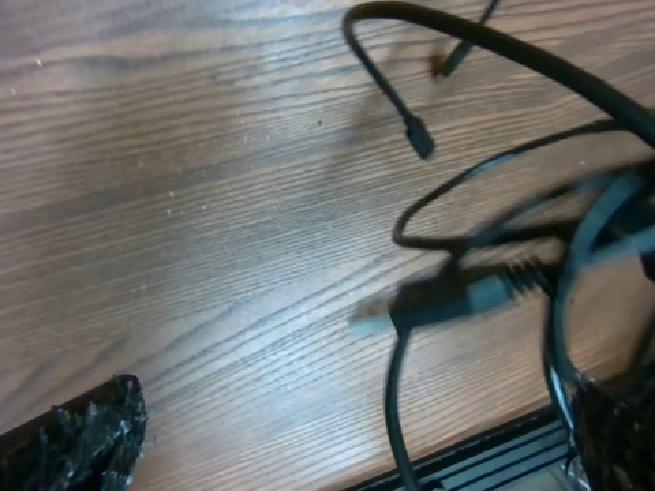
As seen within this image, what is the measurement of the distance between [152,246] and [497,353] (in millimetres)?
279

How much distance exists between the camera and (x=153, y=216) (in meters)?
0.270

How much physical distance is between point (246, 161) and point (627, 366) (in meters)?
0.402

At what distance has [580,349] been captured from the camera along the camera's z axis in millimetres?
382

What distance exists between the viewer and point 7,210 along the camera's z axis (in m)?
0.254

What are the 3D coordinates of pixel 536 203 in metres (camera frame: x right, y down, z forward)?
(0.157, -0.031, 0.319)

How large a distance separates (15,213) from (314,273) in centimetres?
17.2

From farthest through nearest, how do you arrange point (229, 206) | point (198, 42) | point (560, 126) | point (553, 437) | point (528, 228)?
1. point (553, 437)
2. point (528, 228)
3. point (560, 126)
4. point (229, 206)
5. point (198, 42)

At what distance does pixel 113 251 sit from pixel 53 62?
0.104 meters

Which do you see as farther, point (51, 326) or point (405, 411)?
point (405, 411)

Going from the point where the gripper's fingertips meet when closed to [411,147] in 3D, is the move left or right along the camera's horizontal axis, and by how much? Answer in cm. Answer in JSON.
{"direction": "right", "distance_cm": 4.7}

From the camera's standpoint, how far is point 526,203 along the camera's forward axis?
0.317 metres

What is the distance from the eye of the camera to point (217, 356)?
0.311m

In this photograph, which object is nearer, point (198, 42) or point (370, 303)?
point (198, 42)

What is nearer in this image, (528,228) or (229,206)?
(229,206)

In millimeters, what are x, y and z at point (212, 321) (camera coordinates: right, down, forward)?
(-75, 50, 301)

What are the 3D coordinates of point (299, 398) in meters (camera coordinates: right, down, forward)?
(-0.020, 0.116, 0.338)

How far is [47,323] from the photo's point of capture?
280mm

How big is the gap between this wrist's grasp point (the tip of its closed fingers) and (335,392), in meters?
0.260

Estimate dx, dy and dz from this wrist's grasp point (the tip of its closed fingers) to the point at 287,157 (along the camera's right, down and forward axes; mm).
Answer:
(-31, -87, 177)

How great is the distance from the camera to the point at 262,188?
27.6cm

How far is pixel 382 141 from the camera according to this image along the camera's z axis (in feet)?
0.918

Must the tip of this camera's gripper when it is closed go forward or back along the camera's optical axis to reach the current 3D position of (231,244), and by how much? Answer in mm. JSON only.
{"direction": "forward", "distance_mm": 190}

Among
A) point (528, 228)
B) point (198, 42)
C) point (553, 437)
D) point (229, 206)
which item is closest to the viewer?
point (198, 42)

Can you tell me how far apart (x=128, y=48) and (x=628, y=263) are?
0.398m

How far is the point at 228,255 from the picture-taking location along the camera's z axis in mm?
287

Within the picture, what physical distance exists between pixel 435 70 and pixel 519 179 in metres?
0.101
